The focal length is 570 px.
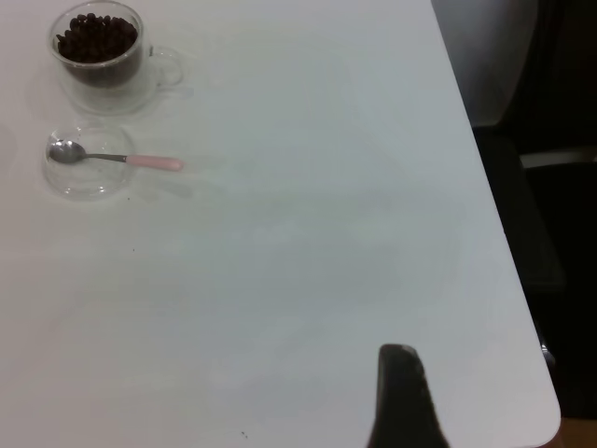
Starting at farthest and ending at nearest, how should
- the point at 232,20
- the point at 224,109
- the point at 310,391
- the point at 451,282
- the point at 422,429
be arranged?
1. the point at 232,20
2. the point at 224,109
3. the point at 451,282
4. the point at 310,391
5. the point at 422,429

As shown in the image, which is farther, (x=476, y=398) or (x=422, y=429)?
(x=476, y=398)

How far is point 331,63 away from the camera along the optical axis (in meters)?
0.623

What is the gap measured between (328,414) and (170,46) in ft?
1.390

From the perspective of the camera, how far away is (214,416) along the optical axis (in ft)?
1.446

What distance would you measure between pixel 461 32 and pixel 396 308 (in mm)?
676

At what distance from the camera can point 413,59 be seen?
24.83 inches

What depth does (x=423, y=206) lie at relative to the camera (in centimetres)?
54.0

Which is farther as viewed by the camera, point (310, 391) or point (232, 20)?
point (232, 20)

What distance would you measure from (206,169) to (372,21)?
0.274 meters

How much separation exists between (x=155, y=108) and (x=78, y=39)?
93 millimetres

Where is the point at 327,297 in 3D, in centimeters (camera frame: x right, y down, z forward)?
(3.0, 5.9, 49.2)

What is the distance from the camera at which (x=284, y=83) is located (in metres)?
0.607

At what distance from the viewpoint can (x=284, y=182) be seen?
547 mm

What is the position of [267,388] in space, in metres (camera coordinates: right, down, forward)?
(-0.021, 0.126, 0.452)

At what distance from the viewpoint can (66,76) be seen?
60.0 cm

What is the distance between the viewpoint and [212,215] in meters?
0.527

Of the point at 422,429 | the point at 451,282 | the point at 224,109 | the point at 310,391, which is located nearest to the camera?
the point at 422,429

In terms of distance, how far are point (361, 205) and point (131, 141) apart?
0.235m

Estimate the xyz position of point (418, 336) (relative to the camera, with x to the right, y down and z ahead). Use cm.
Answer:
(10.5, 9.0, 47.8)

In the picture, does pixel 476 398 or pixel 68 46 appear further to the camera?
pixel 68 46

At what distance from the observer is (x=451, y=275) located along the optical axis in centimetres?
50.6

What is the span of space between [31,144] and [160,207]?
0.486ft
